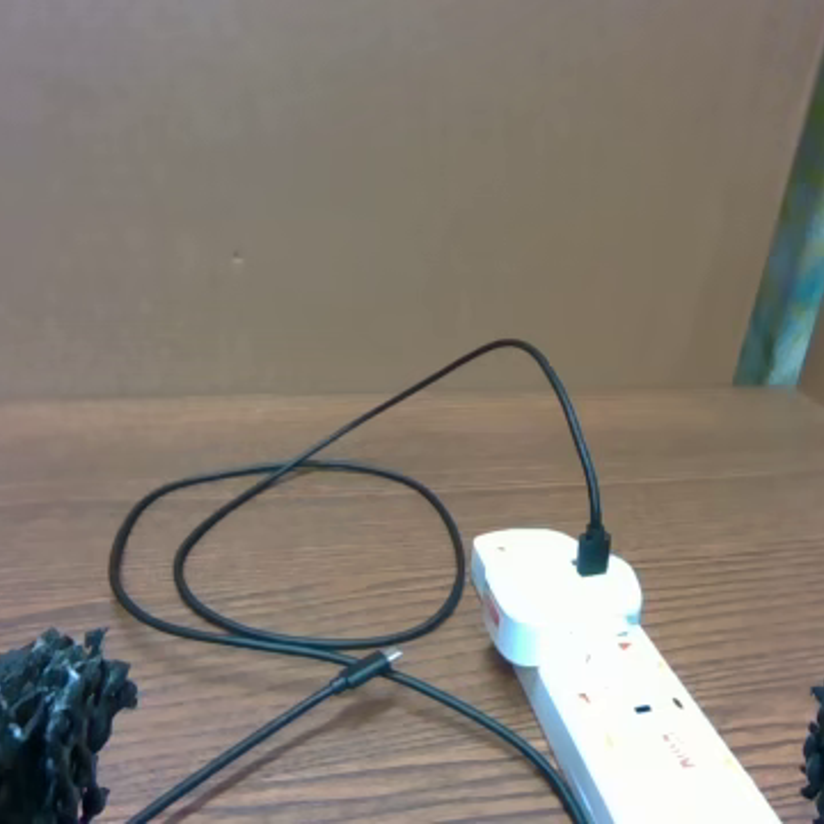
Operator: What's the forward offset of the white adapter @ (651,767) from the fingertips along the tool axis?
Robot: Approx. 12.6 centimetres.
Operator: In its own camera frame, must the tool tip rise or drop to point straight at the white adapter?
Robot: Looks like down.
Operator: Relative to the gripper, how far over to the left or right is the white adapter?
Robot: It's 6.8 centimetres to the right.
